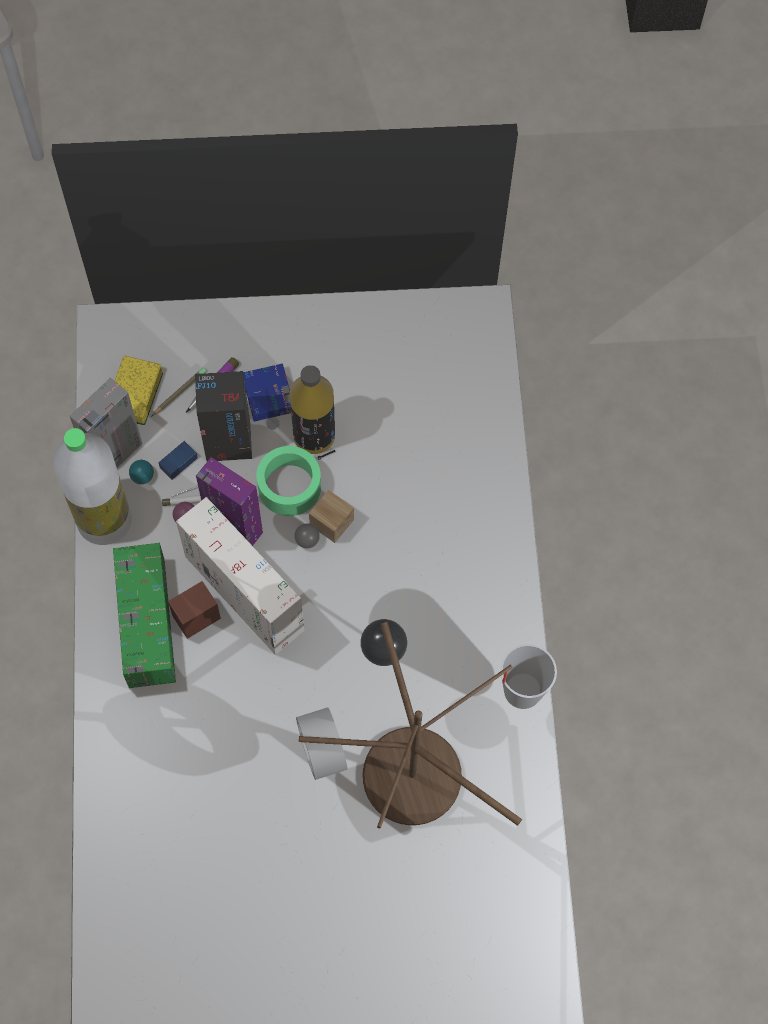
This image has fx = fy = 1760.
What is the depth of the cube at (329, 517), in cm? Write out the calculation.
Physical size: about 6.2 cm
Opposite edges: (319, 531), (343, 501)
Size in the image = sqrt((343 - 319)^2 + (531 - 501)^2) = 38 px
Distance from the camera = focal length * physical size / size in the image = 1760 * 6.2 / 38 = 287.2 cm
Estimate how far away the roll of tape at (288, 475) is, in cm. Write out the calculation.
Physical size: about 11.1 cm
Opposite edges: (288, 446), (288, 515)
Size in the image = 515 - 446 = 69 px
Distance from the camera = focal length * physical size / size in the image = 1760 * 11.1 / 69 = 283.1 cm
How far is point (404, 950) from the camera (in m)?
2.559
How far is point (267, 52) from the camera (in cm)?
425.9
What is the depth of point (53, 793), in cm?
356.5
